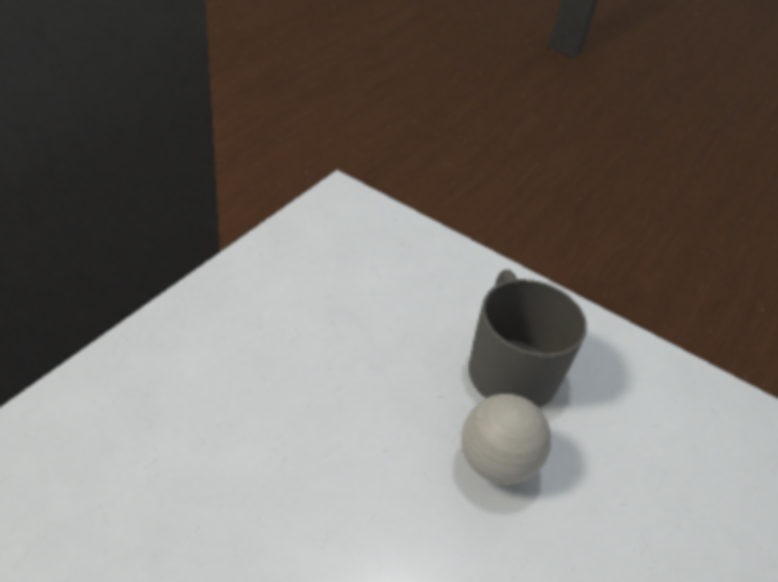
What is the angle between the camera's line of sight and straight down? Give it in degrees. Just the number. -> 47
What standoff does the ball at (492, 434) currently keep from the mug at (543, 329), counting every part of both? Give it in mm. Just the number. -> 22
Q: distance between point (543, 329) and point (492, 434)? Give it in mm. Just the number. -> 157
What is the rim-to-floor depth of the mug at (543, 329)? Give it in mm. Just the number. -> 69
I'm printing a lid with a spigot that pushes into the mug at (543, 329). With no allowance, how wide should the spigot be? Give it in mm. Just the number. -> 80
